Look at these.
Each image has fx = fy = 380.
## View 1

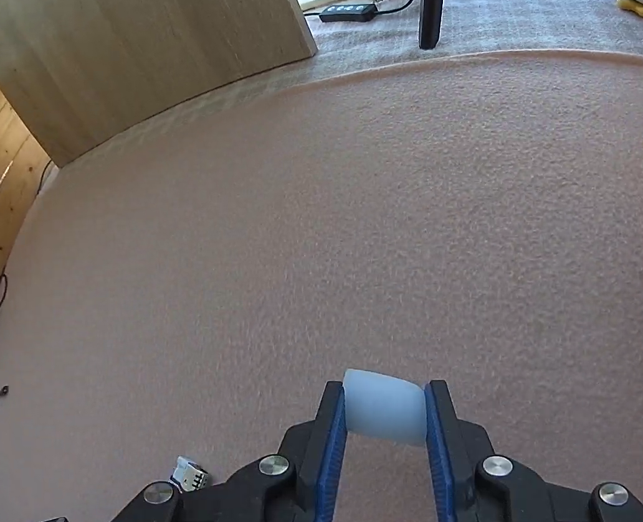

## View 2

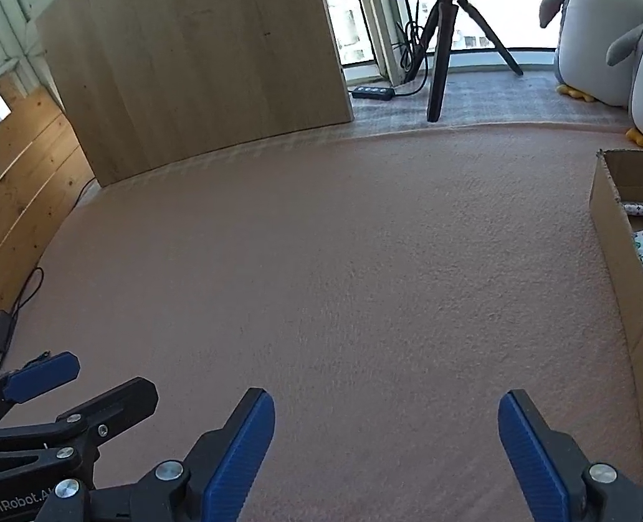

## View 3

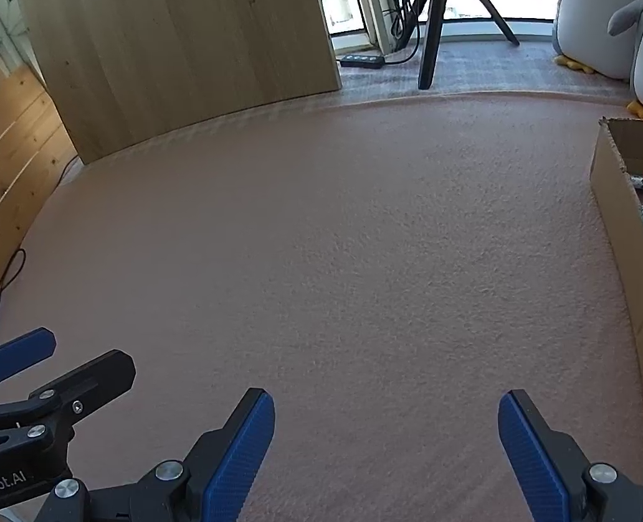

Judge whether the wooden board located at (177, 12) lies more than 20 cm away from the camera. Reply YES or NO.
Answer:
YES.
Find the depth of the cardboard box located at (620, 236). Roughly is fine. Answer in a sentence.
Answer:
The depth is 20 cm.
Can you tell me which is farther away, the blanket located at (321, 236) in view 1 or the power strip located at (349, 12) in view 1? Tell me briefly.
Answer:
Probably the power strip.
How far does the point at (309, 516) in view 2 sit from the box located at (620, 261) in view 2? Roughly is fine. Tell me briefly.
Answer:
Straight line: 28 cm.
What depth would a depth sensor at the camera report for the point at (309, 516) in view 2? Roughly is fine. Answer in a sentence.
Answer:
The camera is 21 cm from the point at (309, 516) in view 2.
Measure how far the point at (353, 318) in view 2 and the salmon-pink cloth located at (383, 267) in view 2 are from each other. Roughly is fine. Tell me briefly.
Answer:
~5 cm
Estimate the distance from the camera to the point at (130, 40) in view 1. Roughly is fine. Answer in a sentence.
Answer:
That's 35 cm.
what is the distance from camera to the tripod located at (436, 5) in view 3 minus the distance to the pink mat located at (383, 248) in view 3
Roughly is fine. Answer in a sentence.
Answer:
The tripod located at (436, 5) in view 3 sits 8 cm further back.
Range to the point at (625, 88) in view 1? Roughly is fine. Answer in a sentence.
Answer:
The camera is 17 cm from the point at (625, 88) in view 1.
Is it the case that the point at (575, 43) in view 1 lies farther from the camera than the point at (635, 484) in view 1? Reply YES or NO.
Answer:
YES.
